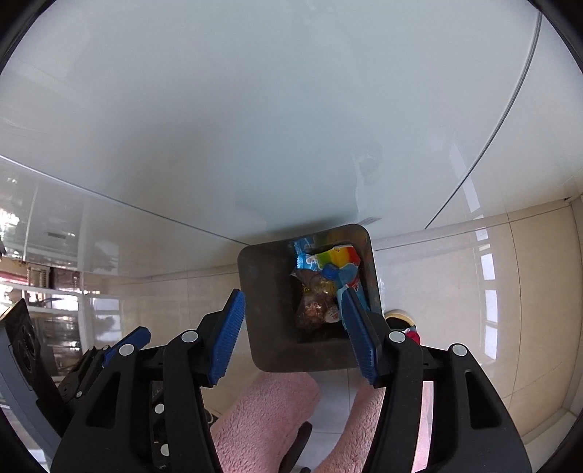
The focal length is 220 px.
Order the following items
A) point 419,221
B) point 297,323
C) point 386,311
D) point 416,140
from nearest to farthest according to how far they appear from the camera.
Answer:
point 416,140, point 419,221, point 297,323, point 386,311

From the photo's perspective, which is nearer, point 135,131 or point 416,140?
point 135,131

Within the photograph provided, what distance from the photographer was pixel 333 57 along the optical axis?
0.255ft

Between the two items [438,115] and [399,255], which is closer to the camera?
[438,115]

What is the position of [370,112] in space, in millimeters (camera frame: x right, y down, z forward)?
(50, -79, 118)

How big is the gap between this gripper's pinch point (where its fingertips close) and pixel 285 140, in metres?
0.10

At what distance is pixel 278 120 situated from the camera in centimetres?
12.1

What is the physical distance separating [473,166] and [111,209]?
41.3 cm

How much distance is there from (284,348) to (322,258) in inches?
7.04

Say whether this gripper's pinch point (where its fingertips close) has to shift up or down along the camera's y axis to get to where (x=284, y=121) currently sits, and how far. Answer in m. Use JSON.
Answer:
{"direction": "up", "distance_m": 0.108}

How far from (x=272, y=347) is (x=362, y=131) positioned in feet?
1.11

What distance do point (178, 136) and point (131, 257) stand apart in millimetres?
458

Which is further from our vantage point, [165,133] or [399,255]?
[399,255]

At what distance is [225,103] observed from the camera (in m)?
0.10

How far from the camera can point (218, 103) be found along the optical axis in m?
0.10

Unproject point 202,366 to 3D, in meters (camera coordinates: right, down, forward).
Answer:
(-0.032, 0.045, 0.067)

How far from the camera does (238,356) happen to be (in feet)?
2.24

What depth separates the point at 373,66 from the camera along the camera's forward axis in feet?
0.27

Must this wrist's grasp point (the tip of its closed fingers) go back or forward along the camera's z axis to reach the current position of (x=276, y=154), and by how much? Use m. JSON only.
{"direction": "forward", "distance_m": 0.028}

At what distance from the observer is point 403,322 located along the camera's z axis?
498mm

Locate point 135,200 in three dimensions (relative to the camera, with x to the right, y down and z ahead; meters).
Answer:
(-0.158, -0.040, 0.186)

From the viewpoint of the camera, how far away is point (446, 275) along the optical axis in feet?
1.62

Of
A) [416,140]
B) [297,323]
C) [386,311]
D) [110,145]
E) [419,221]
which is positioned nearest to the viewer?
[110,145]

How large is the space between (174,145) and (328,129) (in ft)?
0.34

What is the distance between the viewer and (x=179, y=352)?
66 millimetres

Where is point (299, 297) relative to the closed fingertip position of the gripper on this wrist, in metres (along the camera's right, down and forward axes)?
(0.017, 0.091, 0.353)

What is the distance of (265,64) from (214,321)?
12.1cm
